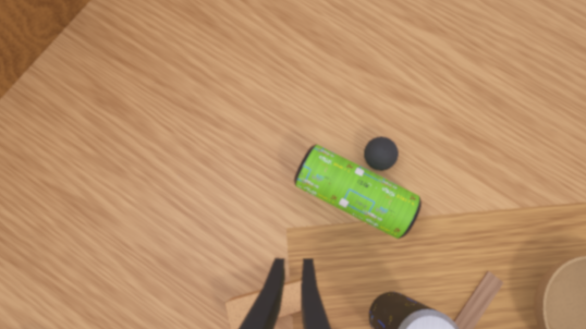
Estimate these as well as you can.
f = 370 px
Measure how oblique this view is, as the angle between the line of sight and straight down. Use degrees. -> 13
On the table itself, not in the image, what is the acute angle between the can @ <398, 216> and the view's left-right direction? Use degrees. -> 28
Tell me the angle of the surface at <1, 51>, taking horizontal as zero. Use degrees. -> 90
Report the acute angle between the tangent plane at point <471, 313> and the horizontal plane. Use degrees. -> 0
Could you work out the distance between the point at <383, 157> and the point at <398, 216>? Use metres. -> 0.068
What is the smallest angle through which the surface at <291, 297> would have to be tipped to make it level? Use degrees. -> 0
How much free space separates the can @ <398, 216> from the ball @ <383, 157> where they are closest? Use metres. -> 0.007
